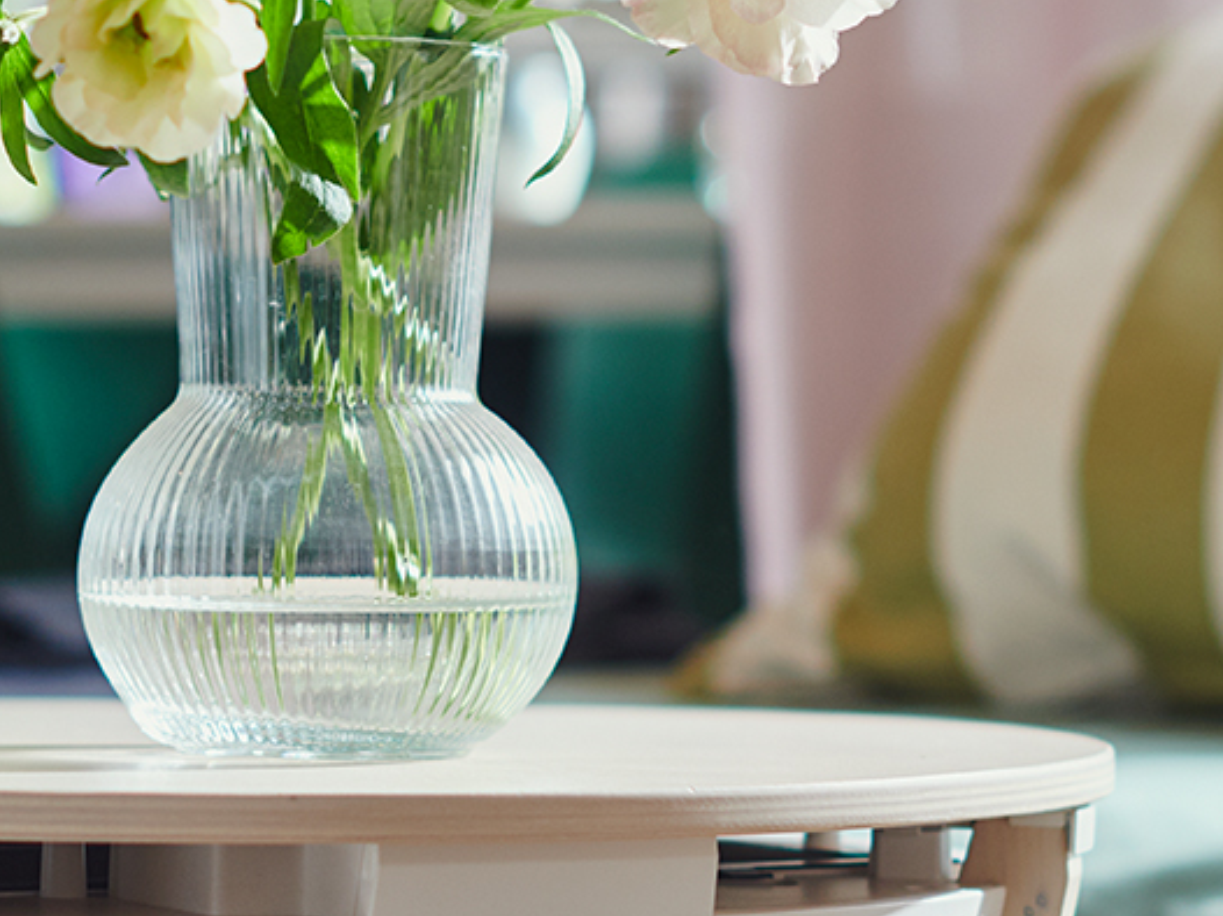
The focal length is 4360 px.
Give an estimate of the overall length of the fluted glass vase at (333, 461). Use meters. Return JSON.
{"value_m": 0.189}

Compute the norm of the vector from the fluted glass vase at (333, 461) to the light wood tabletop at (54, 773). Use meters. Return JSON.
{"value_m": 0.137}

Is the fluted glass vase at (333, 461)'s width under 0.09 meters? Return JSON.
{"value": false}

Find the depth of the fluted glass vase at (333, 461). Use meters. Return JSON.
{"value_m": 1.125}

